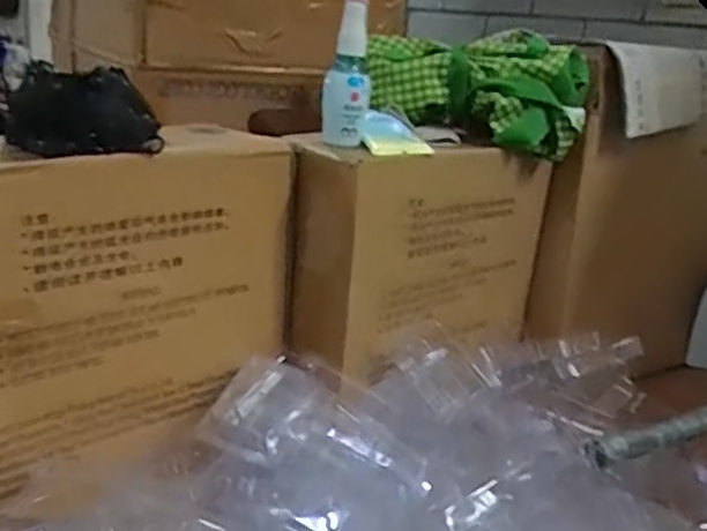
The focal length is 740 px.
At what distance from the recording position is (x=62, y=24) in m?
1.037

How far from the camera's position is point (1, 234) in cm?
47.1

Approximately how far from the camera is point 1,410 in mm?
505

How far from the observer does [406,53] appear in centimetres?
74.7

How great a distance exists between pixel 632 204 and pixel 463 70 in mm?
263

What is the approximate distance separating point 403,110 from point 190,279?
0.919ft

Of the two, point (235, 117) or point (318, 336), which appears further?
point (235, 117)

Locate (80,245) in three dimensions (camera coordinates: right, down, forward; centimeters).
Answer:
(-18.8, -1.4, 51.0)

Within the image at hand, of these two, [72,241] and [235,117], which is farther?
[235,117]

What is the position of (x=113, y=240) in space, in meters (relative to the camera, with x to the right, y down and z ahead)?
(-0.171, -0.018, 0.529)

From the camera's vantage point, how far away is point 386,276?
64.1 cm

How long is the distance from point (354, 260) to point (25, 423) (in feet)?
0.888

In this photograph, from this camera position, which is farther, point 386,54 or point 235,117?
point 235,117

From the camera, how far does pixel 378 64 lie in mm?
724

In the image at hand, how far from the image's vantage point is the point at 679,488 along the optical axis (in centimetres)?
62.8

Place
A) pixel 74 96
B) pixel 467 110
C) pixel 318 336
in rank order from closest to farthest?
pixel 74 96, pixel 318 336, pixel 467 110

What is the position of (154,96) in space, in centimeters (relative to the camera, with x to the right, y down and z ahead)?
(-19.9, -16.9, 74.0)

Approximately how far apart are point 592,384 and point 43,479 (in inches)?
18.45

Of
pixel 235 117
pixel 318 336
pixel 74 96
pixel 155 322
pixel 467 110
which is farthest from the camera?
pixel 235 117

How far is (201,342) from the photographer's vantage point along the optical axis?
1.992 feet

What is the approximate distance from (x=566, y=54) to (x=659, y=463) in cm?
38.3

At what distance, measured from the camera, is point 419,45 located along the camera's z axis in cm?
75.6

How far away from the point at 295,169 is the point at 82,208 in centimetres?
18.8
